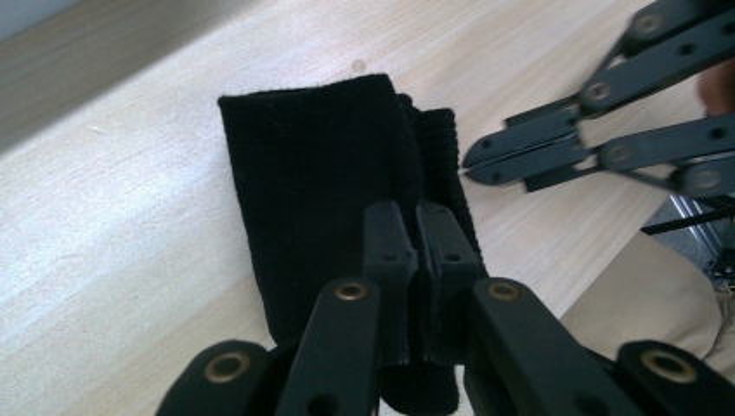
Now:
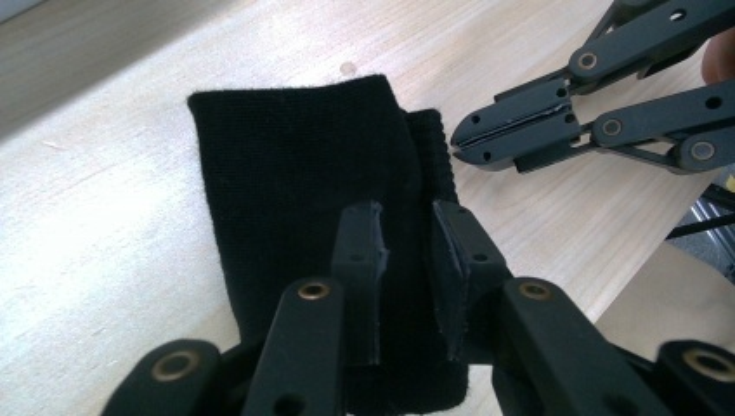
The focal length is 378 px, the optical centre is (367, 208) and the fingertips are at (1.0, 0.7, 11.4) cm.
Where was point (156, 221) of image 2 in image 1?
[186, 199]
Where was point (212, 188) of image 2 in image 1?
[241, 185]
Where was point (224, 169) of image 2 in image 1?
[252, 168]
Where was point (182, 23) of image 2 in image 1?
[209, 20]
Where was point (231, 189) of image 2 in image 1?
[258, 187]
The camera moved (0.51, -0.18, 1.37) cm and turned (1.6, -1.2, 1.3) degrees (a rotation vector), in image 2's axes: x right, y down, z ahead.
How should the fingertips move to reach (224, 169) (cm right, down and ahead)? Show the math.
Same point in image 1: (252, 168)
Lens distortion: small
With the camera's turn undone = (252, 168) rotated by (-1.6, 1.2, -1.3) degrees = (260, 181)
Parallax in x = 260 - 224 = 36 px
Pixels from centre = 260 - 367 = -107 px
Depth = (focal length × move right - pixels from centre × move ahead) / parallax = (378 × 0.51 - (-107) × 1.37) / 36 = (192.78 - (-146.59)) / 36 = 339.37 / 36 = 9.4 cm
Right of the camera = (x - centre x) × depth / focal length = (224 - 367) × 9.4 / 378 = -3.6 cm
Down from the camera = (y - centre y) × depth / focal length = (169 - 208) × 9.4 / 378 = -1.0 cm
Offset = (right, down, depth) - fingertips = (-3.6, -1.0, 9.4) - (1.0, 0.7, 11.4) = (-4.6, -1.7, -2.0) cm
Would the fingertips close on that exact spot? no
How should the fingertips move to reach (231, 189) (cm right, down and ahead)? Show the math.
Same point in image 1: (258, 187)
Lens distortion: small
With the camera's turn undone = (258, 187) rotated by (-1.6, 1.2, -1.3) degrees = (266, 200)
Parallax in x = 266 - 231 = 35 px
Pixels from centre = 266 - 367 = -101 px
Depth = (focal length × move right - pixels from centre × move ahead) / parallax = (378 × 0.51 - (-101) × 1.37) / 35 = (192.78 - (-138.37)) / 35 = 331.15 / 35 = 9.5 cm
Right of the camera = (x - centre x) × depth / focal length = (231 - 367) × 9.5 / 378 = -3.4 cm
Down from the camera = (y - centre y) × depth / focal length = (189 - 208) × 9.5 / 378 = -0.5 cm
Offset = (right, down, depth) - fingertips = (-3.4, -0.5, 9.5) - (1.0, 0.7, 11.4) = (-4.4, -1.2, -1.9) cm
Would the fingertips close on that exact spot? maybe
